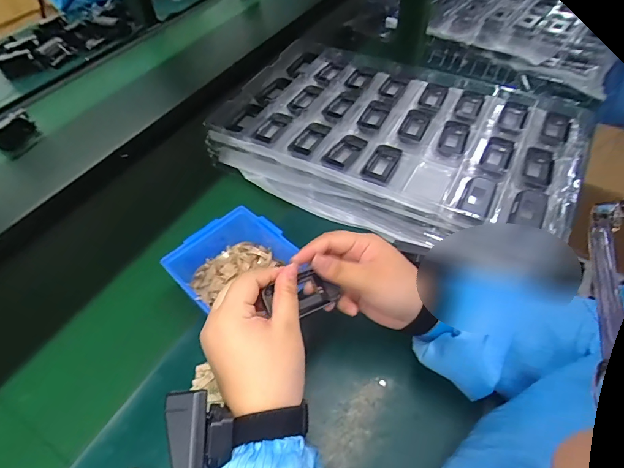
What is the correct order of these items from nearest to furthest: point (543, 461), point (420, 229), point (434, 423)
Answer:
point (543, 461) → point (434, 423) → point (420, 229)

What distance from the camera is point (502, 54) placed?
28.06 inches

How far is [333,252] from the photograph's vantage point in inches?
15.11

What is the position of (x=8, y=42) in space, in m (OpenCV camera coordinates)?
(-0.705, -0.444, 0.904)

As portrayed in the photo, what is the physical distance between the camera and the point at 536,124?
570 mm

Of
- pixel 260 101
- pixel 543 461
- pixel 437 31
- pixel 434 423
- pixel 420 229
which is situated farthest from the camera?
pixel 437 31

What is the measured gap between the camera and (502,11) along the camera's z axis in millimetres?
732

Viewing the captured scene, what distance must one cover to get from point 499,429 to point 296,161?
1.253 ft

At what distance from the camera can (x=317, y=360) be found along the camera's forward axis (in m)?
0.434

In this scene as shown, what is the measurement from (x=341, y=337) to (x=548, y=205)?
0.298 metres

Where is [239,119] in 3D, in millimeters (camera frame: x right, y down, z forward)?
(-111, -177, 601)

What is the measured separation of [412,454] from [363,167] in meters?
0.336

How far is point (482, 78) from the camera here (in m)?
0.754

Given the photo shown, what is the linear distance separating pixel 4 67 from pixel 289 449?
1022 millimetres

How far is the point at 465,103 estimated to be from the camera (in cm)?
60.2

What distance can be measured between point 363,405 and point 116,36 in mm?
1036

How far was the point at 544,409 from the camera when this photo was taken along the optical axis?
0.298 m

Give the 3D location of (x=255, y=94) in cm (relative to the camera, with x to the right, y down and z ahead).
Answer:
(-9.2, -22.9, 63.8)

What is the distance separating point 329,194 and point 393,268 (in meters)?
0.208

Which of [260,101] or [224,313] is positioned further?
[260,101]

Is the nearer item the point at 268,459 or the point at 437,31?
the point at 268,459

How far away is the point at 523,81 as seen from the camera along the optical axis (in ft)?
2.324

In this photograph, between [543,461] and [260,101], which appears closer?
[543,461]
